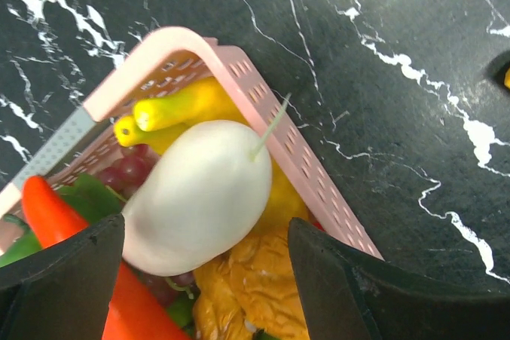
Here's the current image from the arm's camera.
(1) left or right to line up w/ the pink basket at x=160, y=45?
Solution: left
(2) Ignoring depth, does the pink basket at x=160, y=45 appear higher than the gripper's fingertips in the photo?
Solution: yep
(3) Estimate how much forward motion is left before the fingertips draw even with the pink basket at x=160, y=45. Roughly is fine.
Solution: around 4 cm
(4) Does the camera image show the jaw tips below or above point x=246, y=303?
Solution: above
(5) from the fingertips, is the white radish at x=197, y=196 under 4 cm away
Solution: yep
